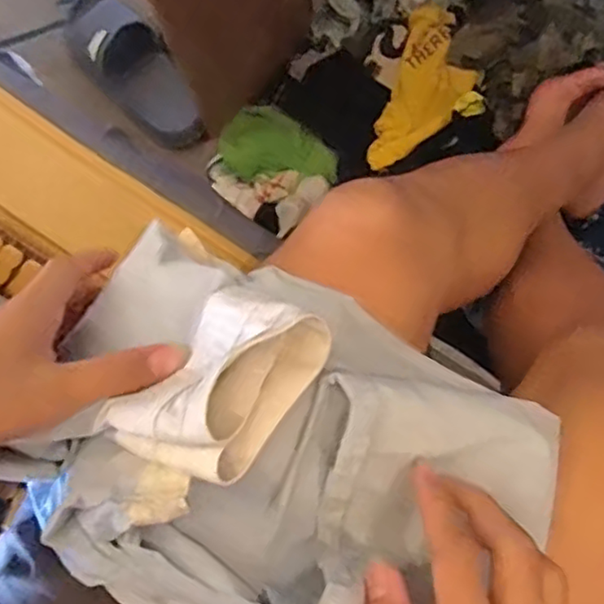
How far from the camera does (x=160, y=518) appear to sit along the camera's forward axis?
11.44 inches

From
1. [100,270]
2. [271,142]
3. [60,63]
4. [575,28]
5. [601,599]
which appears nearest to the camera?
[601,599]

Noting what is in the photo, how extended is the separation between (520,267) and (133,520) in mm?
428

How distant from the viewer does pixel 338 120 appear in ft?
2.934

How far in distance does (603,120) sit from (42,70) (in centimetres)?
86.2

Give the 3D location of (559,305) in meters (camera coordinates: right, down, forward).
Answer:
(0.209, 0.003, 0.499)

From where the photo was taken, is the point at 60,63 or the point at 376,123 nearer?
the point at 376,123

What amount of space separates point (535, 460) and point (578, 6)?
2.207 feet

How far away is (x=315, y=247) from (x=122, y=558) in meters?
0.199

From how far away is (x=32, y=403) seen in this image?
0.309 metres

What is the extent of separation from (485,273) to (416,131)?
14.11 inches

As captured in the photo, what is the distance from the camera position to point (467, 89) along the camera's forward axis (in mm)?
826

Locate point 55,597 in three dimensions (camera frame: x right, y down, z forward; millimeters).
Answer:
(-124, 149, 330)

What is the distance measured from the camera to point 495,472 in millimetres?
331

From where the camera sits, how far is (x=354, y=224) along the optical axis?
38.6 cm

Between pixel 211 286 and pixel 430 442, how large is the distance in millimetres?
145

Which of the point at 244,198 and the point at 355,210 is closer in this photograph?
the point at 355,210

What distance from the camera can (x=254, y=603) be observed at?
300 mm

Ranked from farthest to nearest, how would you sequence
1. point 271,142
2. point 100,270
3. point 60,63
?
point 60,63 → point 271,142 → point 100,270

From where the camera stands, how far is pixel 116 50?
0.976m

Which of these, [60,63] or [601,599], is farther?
[60,63]

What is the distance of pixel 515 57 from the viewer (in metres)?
0.785

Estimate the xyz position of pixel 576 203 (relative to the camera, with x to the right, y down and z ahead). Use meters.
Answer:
(0.326, -0.118, 0.732)
